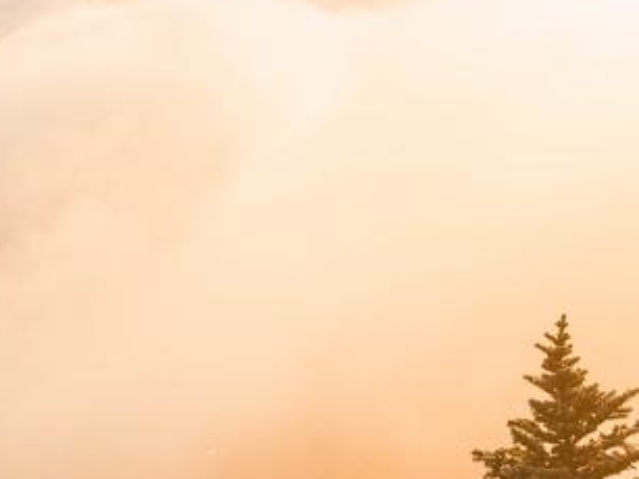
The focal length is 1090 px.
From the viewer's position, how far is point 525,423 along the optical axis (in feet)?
58.8

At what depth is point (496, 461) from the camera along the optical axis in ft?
59.8

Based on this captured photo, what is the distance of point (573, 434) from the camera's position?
17862 mm

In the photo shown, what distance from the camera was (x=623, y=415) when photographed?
19888 millimetres

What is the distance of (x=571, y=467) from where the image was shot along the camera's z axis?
17.7 metres

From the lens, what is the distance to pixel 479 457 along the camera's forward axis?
18.4 meters

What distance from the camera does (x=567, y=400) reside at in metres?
17.9
